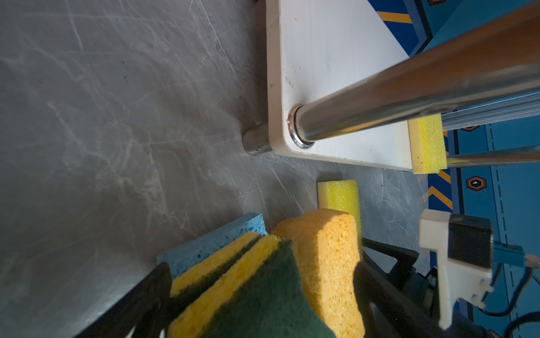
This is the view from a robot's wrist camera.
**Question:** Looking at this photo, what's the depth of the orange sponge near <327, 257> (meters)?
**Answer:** 0.145 meters or so.

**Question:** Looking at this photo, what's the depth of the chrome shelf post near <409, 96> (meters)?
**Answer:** 0.083 meters or so.

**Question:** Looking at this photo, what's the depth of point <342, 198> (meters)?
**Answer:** 0.255 meters or so.

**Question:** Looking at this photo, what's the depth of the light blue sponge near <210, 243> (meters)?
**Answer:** 0.127 meters or so.

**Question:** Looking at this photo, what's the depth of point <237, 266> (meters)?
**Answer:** 0.098 meters or so.

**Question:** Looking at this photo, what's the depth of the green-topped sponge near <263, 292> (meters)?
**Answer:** 0.089 meters or so.

